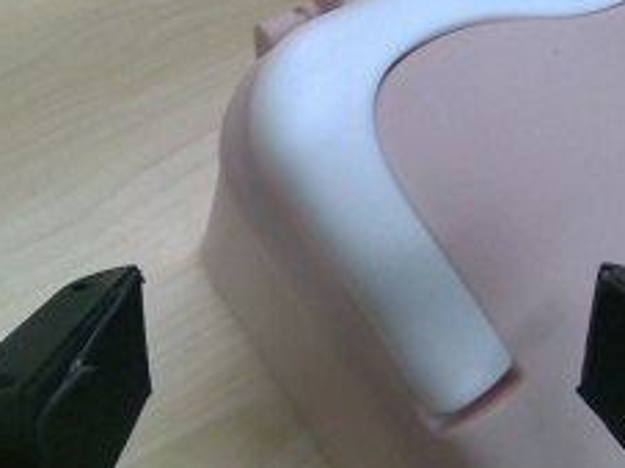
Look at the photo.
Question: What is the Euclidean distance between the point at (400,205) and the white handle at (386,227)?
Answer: Around 5 millimetres, point to point.

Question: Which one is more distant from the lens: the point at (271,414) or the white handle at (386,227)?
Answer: Probably the point at (271,414).

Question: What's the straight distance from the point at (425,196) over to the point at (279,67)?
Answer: Somewhere around 37 millimetres.

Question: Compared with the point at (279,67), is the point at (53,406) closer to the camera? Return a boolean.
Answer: True

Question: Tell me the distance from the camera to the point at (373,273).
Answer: About 112 millimetres from the camera.

